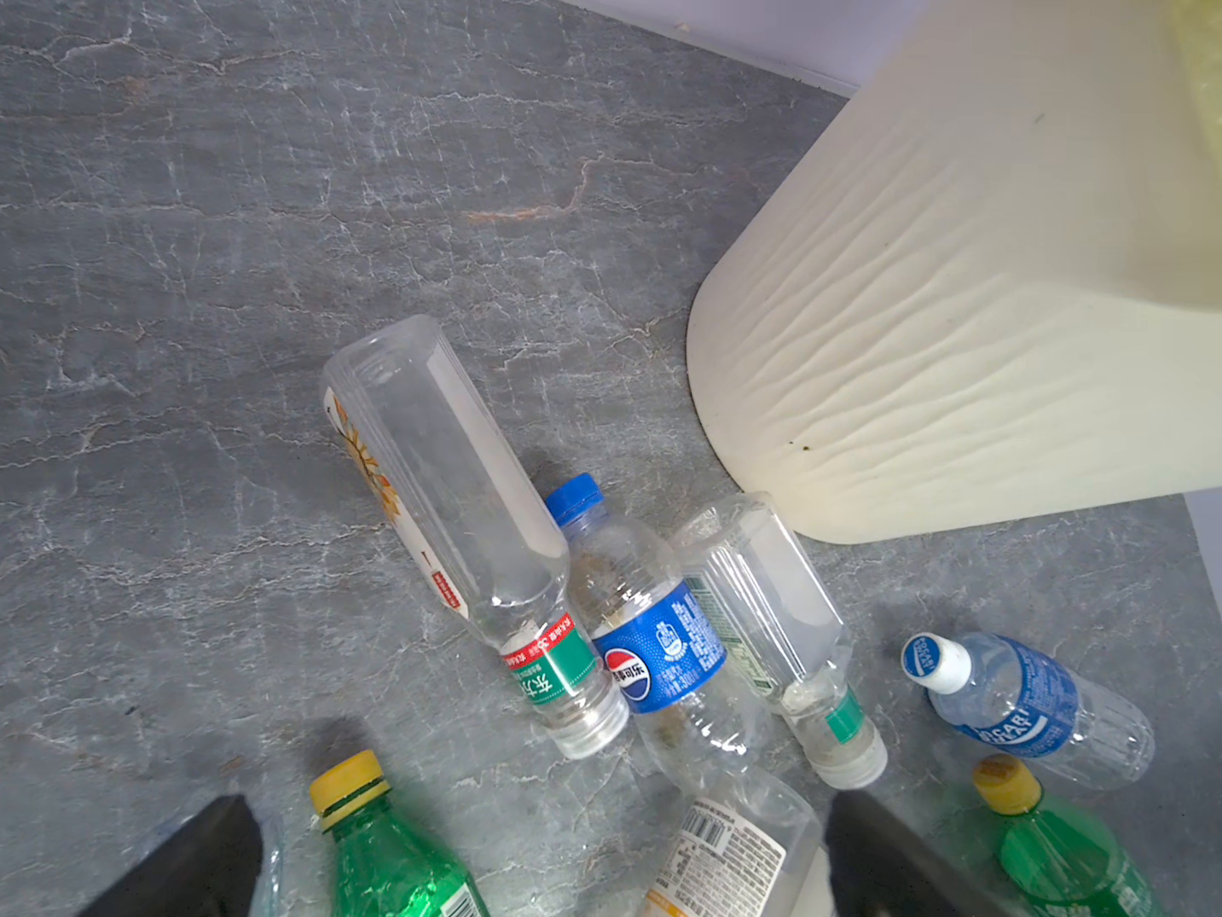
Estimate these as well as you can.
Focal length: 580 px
Longest side of the white-capped blue-labelled bottle located at column 1011, row 698 — how long?

16.6 centimeters

the white-capped blue-labelled bottle located at column 1011, row 698, width

6.0 centimeters

What's the length of the vector from the white cap located at column 938, row 666 to the white-capped blue-labelled bottle located at column 1011, row 698?

4.2 centimeters

